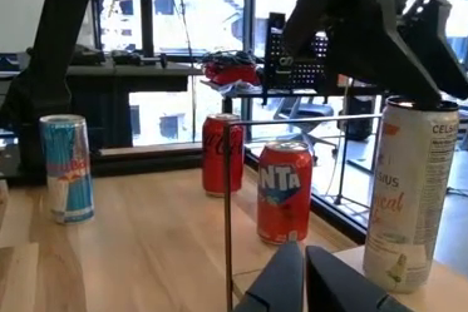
The z-distance from the camera to the can near 420,128 is 28.7 centimetres.
The left/right displacement of the can near 420,128 relative to the tool tip is 9.3 centimetres right.
